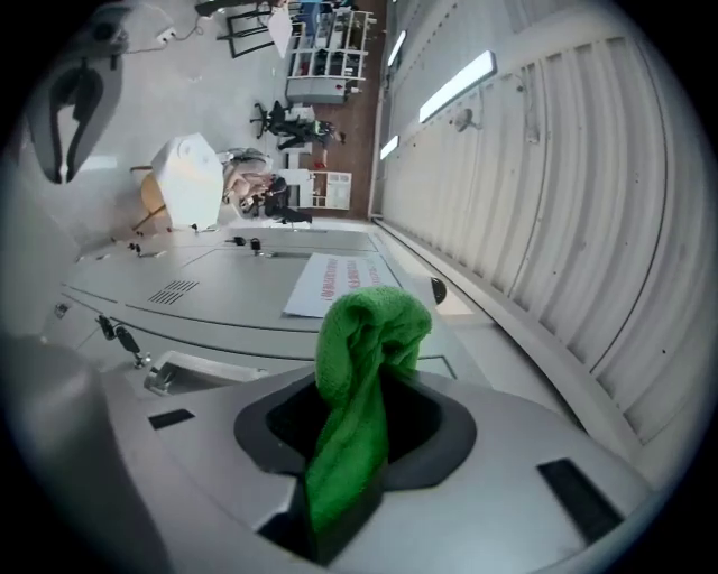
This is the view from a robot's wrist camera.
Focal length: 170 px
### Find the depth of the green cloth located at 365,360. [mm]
Around 88 mm.

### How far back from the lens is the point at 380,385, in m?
Roughly 0.091 m.

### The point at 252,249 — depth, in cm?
33.5 cm or so.

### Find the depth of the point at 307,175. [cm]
The depth is 425.8 cm.

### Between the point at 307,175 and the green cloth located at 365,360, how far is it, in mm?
It's about 5397 mm.

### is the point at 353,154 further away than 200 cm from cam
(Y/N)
Y.

